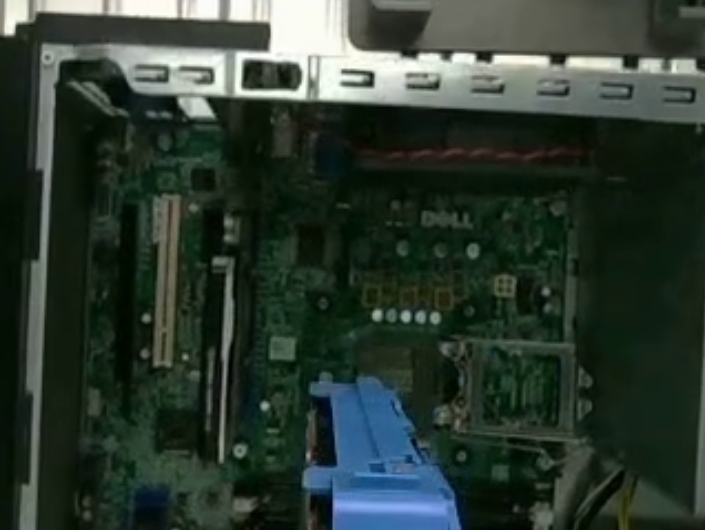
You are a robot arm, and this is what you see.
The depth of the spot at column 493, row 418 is 45.5 cm.
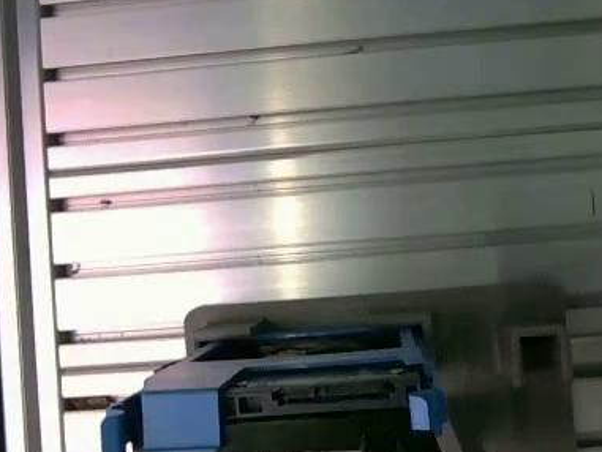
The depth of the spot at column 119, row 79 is 39.1 cm.
